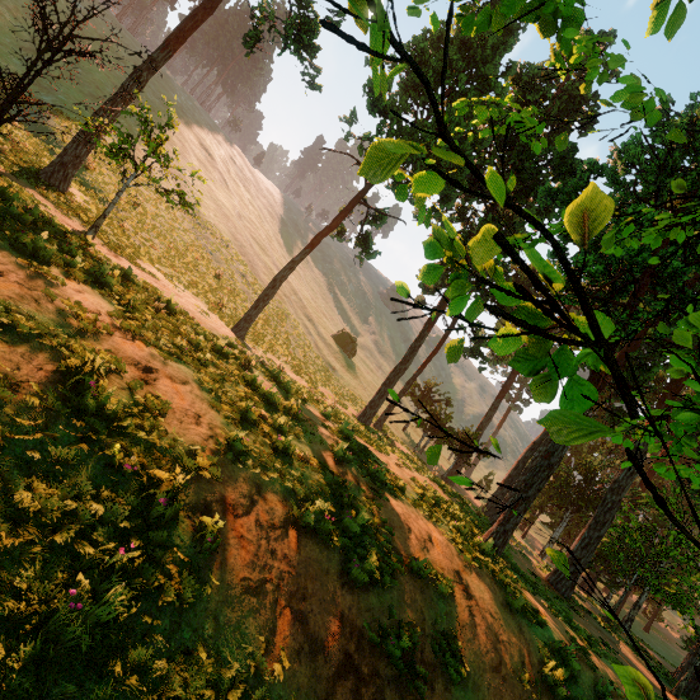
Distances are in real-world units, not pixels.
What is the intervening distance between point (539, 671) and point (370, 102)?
22.9m

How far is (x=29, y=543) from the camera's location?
13.2 ft

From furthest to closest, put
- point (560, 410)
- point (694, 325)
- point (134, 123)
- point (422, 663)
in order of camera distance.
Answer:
point (134, 123)
point (422, 663)
point (694, 325)
point (560, 410)

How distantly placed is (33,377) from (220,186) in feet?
177

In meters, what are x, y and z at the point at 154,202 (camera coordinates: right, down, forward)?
(-14.21, -10.61, 30.05)

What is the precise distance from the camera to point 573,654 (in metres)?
9.35

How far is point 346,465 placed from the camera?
36.1 ft

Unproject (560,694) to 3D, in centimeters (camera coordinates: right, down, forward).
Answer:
(453, 741, 839)

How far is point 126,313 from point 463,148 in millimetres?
20494

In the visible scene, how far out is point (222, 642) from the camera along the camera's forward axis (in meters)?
5.05

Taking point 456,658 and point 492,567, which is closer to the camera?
point 456,658

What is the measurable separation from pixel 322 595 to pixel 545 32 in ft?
27.6

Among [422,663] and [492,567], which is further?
[492,567]

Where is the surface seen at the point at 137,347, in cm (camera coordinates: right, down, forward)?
(-425, -3, 815)

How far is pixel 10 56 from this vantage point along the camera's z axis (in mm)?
32128

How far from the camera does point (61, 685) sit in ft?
11.6

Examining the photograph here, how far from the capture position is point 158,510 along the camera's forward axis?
5.15m

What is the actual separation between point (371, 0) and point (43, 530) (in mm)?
5306

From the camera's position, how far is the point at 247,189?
248 feet

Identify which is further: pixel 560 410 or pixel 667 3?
pixel 667 3

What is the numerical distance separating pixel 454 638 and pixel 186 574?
5.93m

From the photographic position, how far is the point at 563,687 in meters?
8.50

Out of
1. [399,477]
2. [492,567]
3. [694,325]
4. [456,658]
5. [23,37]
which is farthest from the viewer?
[23,37]
